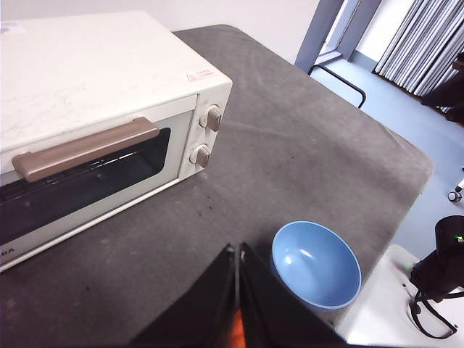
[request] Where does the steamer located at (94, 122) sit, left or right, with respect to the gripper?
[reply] left
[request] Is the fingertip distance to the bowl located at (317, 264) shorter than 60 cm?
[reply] yes
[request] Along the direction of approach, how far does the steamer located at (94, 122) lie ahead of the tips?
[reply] 20.4 cm
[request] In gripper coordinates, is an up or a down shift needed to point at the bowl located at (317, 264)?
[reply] down
